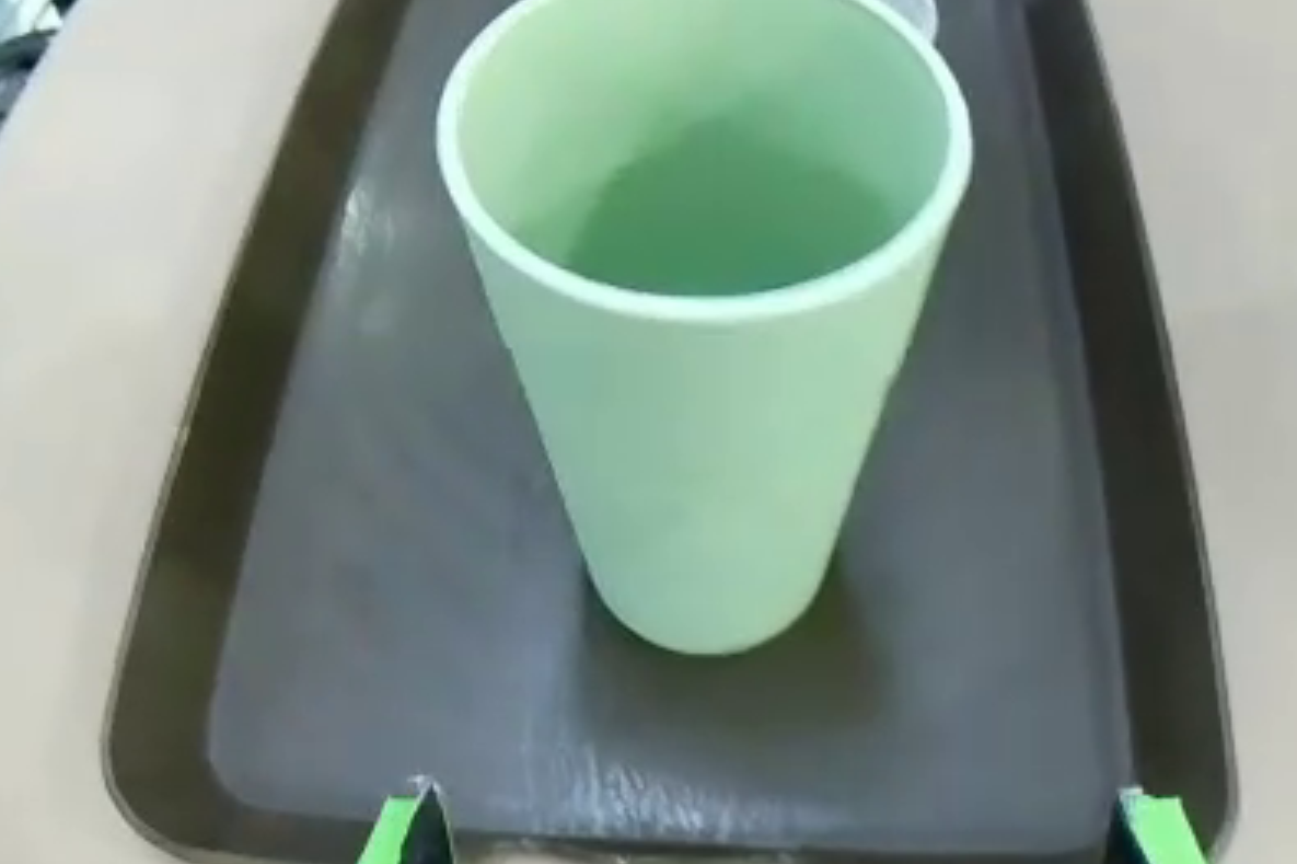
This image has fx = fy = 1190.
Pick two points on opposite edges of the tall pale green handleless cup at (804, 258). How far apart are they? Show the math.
True size ≈ 7.8 cm
Endpoints: (517, 363), (961, 202)
Size in the image = √((961 − 517)² + (363 − 202)²) = 472 px
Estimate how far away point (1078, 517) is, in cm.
33.7
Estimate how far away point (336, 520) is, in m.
0.330
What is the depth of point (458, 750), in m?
0.297
